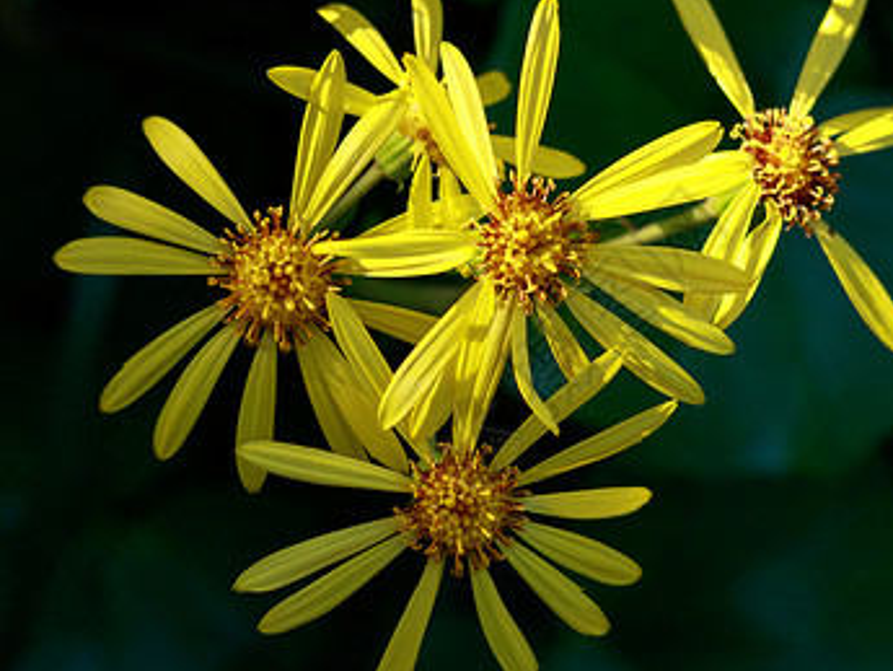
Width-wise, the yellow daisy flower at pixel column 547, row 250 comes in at 49 mm.
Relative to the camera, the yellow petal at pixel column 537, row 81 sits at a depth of 171 mm.
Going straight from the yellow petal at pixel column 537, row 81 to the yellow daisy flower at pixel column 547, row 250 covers 21 mm.
